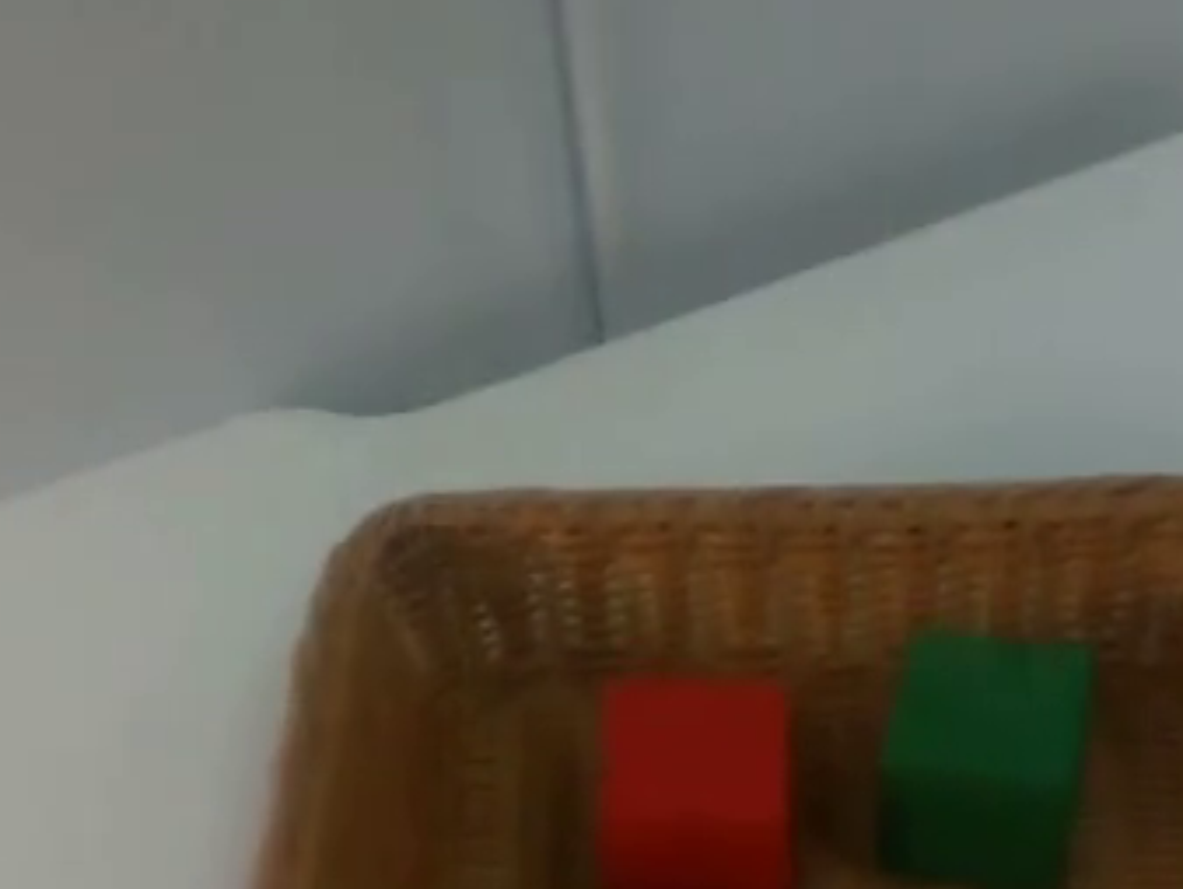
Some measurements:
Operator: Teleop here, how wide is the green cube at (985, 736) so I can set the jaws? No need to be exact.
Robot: 5 centimeters
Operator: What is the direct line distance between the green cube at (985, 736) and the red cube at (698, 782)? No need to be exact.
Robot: 7 centimeters
